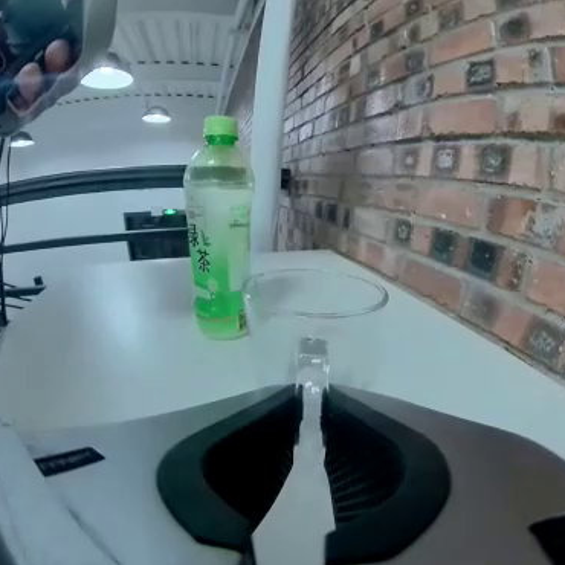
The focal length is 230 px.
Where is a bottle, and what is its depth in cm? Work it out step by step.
Pixel: (217, 232)
Edges: (188, 227), (249, 227)
Size in the image = 249 - 188 = 61 px
True size: about 6.0 cm
Depth = focal length * true size / size in the image = 230 * 6.0 / 61 = 22.6 cm
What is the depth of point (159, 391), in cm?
16.8
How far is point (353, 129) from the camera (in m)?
0.50
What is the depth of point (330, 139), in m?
0.60
